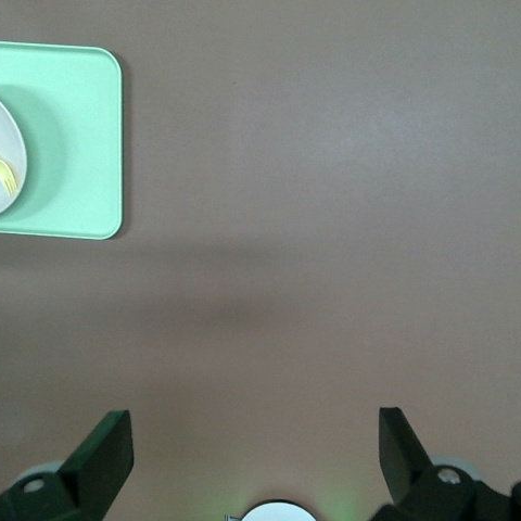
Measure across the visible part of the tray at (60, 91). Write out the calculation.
True span ≈ 26.7 cm
Edges: (28, 43), (28, 233)
Span in the image = 233 - 43 = 190 px
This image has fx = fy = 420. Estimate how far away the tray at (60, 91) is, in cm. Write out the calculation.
Distance = focal length × true span / span in the image = 420 × 26.7 / 190 = 59.0 cm
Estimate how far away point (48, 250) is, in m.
0.63
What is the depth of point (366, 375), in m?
0.65
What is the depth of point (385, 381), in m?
0.65
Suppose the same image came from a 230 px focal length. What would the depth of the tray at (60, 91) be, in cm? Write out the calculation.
Distance = focal length × true span / span in the image = 230 × 26.7 / 190 = 32.3 cm
